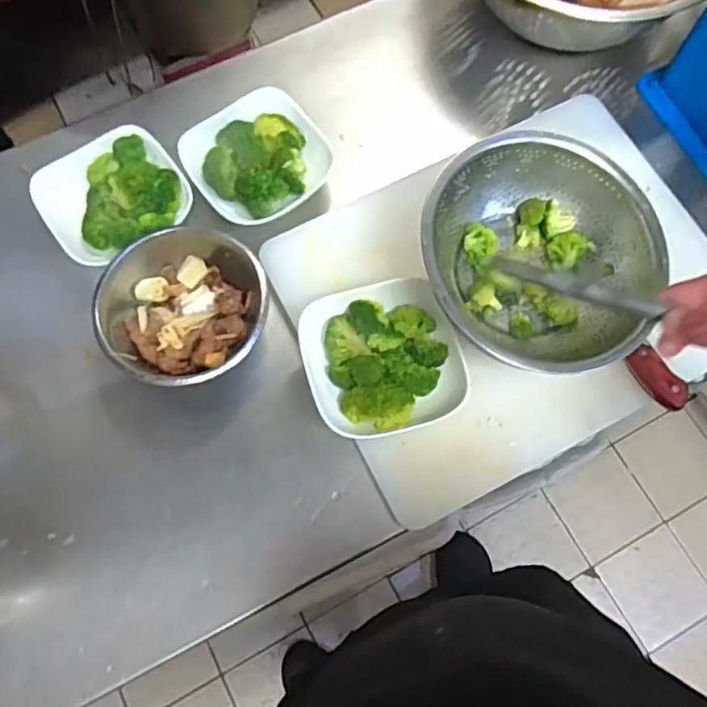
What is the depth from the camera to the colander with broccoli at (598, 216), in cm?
59.3
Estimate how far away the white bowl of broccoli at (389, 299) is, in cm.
62.1
